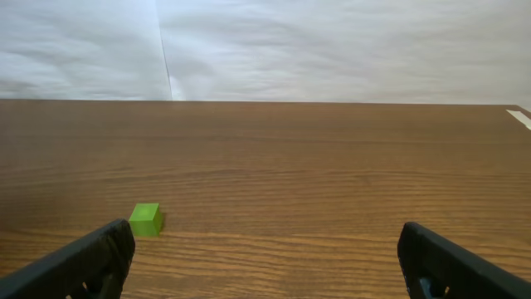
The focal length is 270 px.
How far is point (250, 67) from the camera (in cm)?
58.1
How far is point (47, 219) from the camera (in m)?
0.325
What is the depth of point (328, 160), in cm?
42.9
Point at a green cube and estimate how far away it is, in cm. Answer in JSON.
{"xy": [146, 216], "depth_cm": 29.6}
